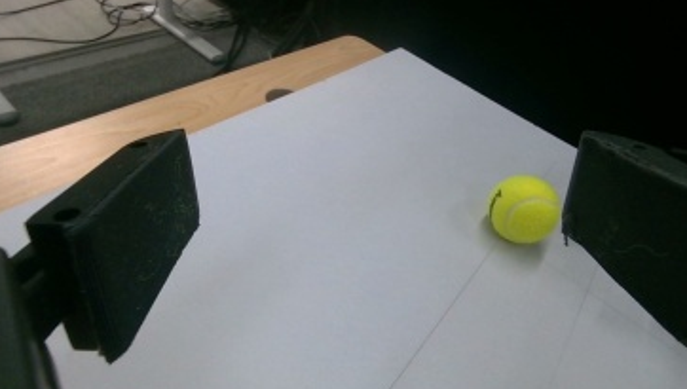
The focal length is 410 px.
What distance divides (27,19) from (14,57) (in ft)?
1.033

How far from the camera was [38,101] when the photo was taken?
54.52 inches

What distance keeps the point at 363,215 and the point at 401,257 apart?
0.055 meters

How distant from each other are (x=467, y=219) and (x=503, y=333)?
4.92 inches

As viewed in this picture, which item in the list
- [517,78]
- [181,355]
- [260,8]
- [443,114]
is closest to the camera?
[181,355]

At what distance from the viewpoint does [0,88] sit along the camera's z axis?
1.392 metres

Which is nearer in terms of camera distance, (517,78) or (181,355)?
(181,355)

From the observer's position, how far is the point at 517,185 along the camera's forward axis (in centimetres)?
38.8

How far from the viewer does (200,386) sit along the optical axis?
26.1cm

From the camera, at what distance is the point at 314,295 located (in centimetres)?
32.5

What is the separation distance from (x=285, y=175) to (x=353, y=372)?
0.200m

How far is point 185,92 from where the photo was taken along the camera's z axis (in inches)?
20.04

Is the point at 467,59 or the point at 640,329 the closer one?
the point at 640,329

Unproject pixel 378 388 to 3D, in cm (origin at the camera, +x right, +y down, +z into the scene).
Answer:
(2.4, 13.3, 28.5)

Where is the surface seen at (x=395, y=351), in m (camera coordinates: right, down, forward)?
(0.039, 0.116, 0.306)

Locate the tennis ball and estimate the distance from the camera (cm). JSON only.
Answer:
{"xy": [524, 209], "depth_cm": 37.5}

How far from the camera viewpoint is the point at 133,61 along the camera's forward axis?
1.669 metres

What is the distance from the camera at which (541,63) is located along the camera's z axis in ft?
3.629
